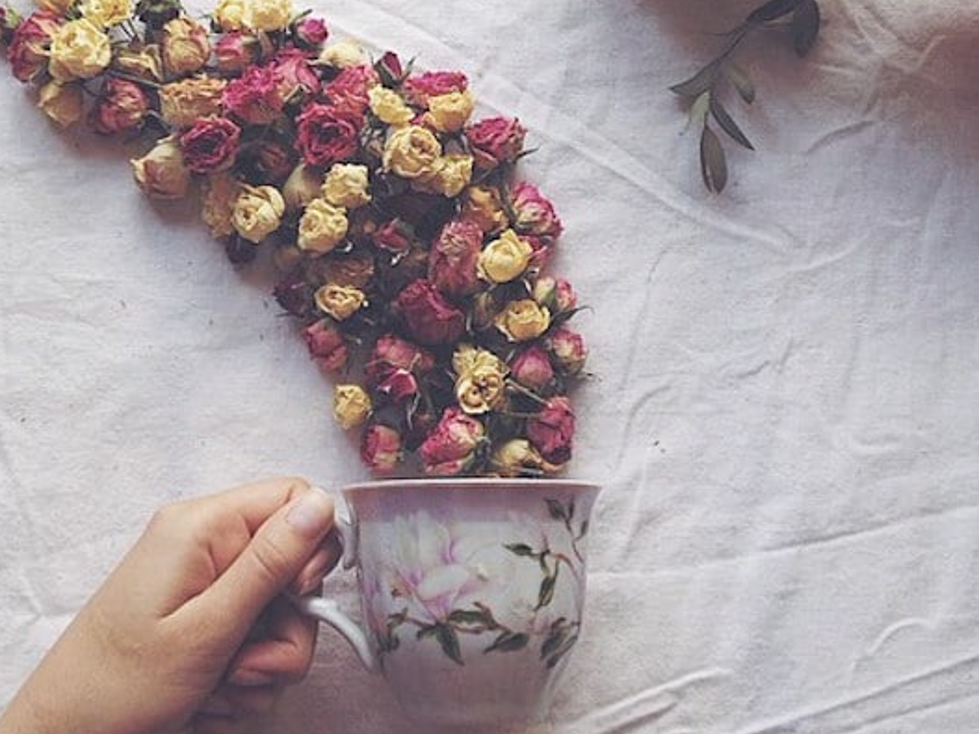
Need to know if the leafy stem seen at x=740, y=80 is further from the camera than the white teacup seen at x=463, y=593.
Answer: yes
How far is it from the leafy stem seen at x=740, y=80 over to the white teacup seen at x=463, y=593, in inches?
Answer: About 10.7 inches, straight-line.
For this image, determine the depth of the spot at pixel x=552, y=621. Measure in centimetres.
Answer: That's 88.6 centimetres.
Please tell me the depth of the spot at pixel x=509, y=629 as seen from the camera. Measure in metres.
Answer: Close to 0.878 metres.
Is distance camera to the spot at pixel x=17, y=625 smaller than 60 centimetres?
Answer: no
